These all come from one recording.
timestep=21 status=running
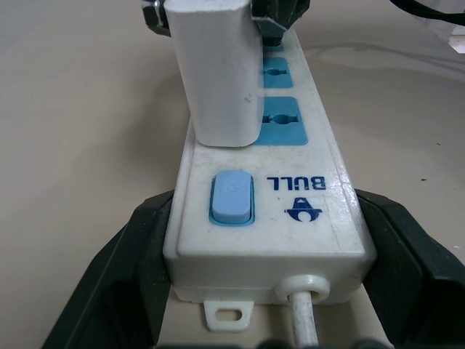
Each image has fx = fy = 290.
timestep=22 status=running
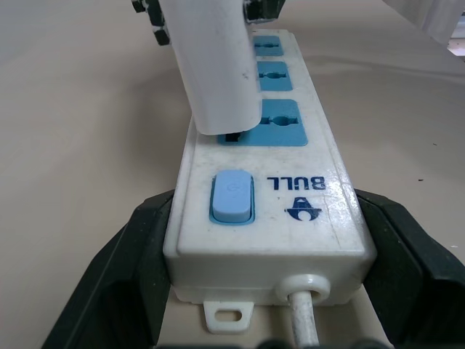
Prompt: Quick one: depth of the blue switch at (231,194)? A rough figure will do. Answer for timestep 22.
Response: around 0.08 m

